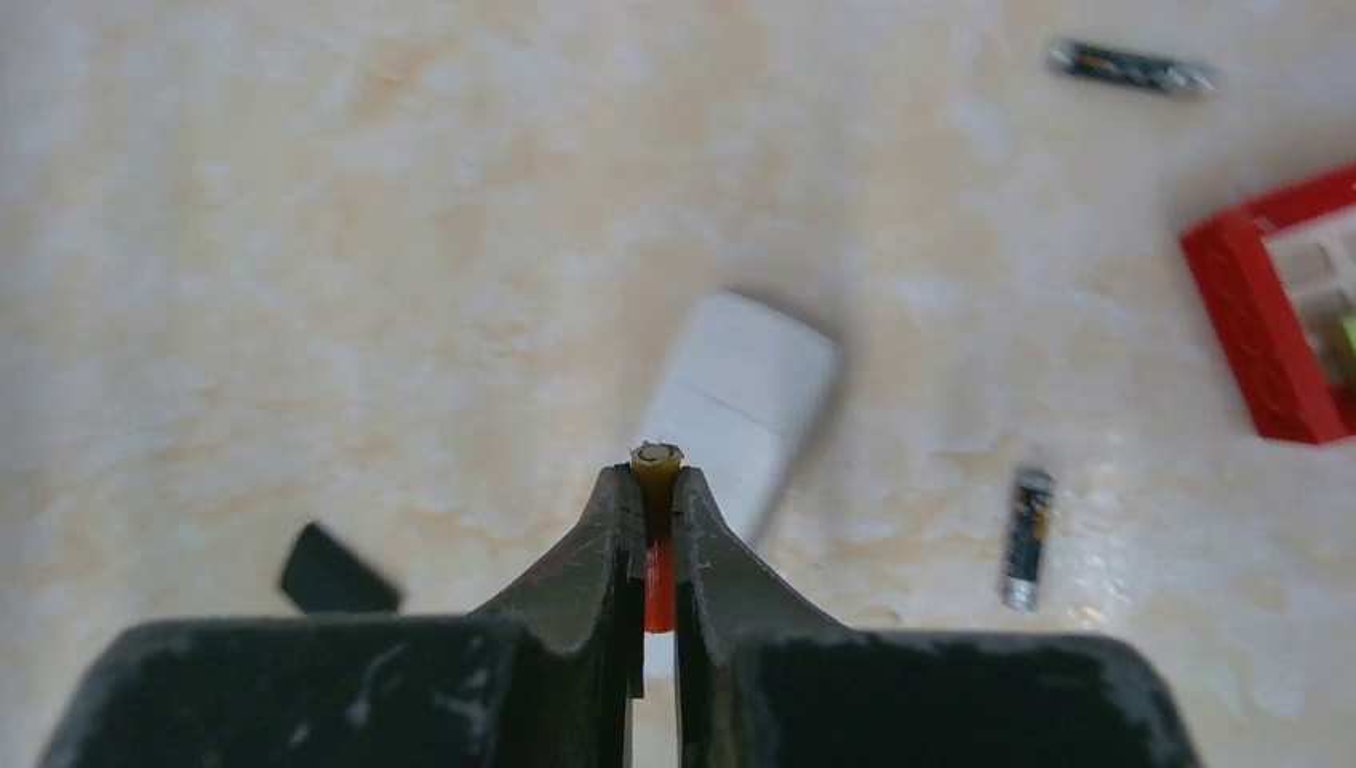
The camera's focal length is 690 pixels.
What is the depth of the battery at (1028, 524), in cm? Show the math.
Real size ~ 4.4 cm
Edge pixels: (1017, 608), (1036, 468)
Size in the image = sqrt((1036 - 1017)**2 + (608 - 468)**2) = 141 px
Distance from the camera = focal length * real size / size in the image = 690 * 4.4 / 141 = 21.5 cm
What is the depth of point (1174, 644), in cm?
20.4
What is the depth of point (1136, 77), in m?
0.204
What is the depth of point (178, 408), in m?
0.350
